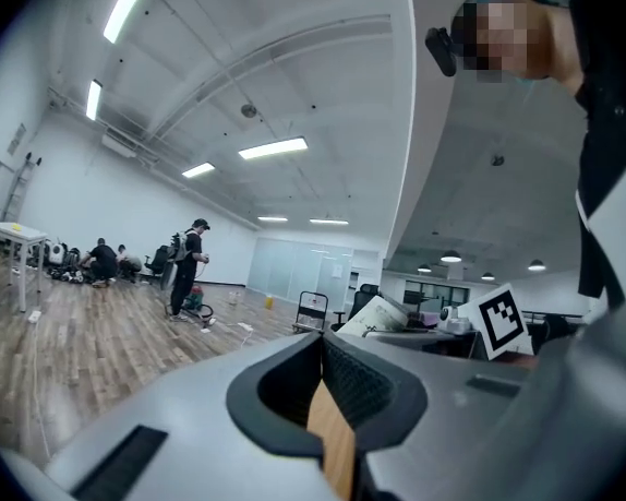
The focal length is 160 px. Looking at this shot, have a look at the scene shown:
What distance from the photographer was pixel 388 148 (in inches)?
106.48

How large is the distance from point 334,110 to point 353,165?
1426 millimetres

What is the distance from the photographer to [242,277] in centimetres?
685.6

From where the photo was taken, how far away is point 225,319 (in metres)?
2.713

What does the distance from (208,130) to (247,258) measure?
5166 millimetres

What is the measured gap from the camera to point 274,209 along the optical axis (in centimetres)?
662.6

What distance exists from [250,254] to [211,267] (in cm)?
195.3

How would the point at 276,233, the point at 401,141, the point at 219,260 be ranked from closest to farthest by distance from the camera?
the point at 401,141
the point at 219,260
the point at 276,233

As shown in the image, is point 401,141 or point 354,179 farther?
point 354,179

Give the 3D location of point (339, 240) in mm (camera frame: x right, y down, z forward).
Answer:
(972, -359, 5907)

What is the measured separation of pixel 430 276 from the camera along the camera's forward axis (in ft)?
19.131

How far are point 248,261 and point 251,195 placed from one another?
9.466 feet

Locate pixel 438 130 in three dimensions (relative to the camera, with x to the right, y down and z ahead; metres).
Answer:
(0.809, -0.777, 0.756)

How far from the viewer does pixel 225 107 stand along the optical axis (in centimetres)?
218.5

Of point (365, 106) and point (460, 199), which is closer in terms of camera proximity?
point (365, 106)

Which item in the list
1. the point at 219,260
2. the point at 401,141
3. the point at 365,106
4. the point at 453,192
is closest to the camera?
the point at 365,106

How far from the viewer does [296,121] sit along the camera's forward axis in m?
2.491

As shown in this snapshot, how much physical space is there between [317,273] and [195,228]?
14.373 feet

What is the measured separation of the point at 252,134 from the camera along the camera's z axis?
9.474 feet

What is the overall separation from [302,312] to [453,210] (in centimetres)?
451.1

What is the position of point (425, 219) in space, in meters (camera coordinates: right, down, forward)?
(3.395, -0.923, 4.323)

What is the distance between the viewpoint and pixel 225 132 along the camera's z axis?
2.822 meters
